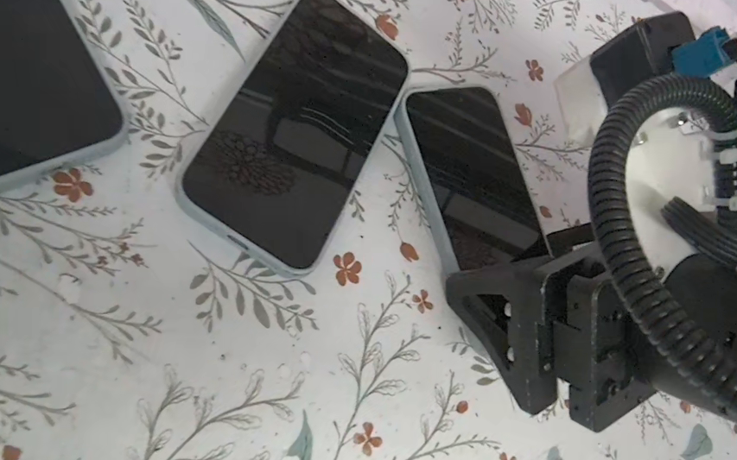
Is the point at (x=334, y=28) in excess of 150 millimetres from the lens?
yes

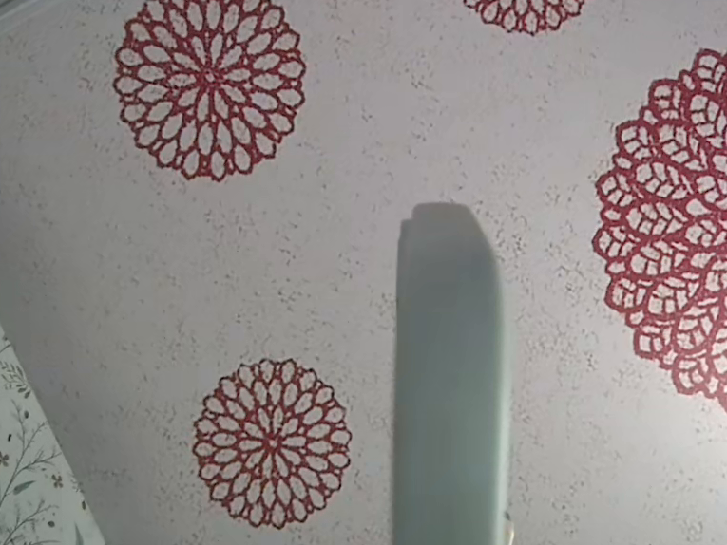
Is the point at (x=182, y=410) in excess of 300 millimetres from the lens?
yes

